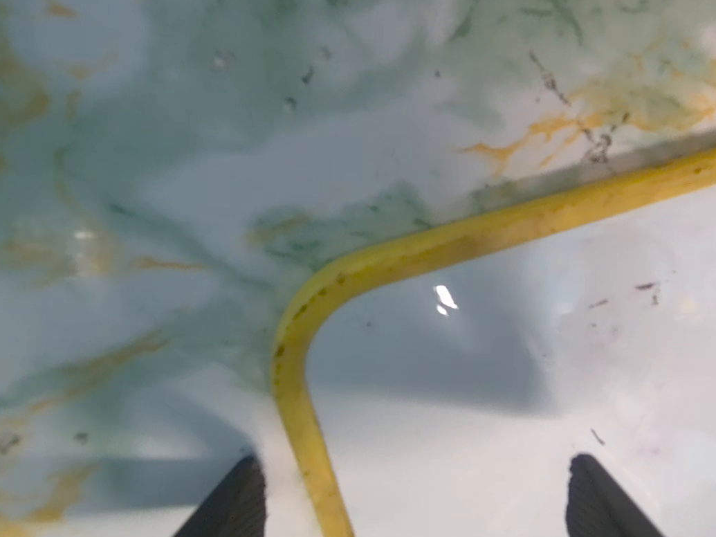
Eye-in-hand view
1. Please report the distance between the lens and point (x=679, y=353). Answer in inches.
4.4
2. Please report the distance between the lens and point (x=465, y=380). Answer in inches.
4.0
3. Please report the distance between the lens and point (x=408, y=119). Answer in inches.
2.9
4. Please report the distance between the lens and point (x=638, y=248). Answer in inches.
3.7
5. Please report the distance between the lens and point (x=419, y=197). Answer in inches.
3.2
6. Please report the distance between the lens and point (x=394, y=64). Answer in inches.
2.7
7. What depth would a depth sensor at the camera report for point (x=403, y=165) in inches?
3.0
